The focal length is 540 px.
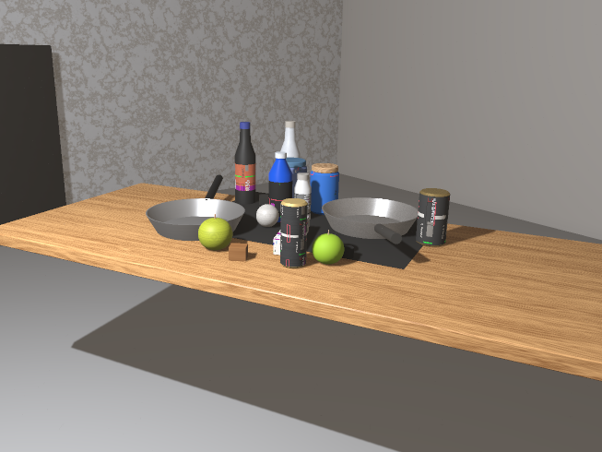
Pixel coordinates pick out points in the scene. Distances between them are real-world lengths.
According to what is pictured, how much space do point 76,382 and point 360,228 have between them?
43.66 inches

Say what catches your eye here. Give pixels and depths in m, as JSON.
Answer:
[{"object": "jar", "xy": [324, 185], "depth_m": 1.441}, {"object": "ball", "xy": [267, 215], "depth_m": 1.321}, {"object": "block", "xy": [238, 252], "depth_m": 1.120}, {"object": "pan", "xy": [371, 215], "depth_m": 1.460}]

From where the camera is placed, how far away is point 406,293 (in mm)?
993

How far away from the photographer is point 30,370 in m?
1.803

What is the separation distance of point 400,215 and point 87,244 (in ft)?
2.531

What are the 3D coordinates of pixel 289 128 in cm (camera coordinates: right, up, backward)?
(-3.1, 27.8, -154.7)

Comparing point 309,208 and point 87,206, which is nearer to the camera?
point 309,208

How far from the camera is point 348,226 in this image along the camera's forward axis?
1.277m

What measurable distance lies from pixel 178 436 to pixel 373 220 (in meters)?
0.808

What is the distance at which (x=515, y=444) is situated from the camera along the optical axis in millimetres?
1548

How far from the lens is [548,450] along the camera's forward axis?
1529 millimetres

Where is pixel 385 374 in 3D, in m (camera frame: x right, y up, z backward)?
(0.284, -0.495, -1.858)

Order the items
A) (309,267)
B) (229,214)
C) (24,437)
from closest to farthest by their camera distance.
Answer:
(309,267) → (229,214) → (24,437)

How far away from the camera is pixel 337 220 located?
50.73 inches

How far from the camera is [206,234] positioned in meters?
1.148

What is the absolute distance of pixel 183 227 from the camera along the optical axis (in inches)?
47.56

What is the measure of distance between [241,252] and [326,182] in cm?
40.8
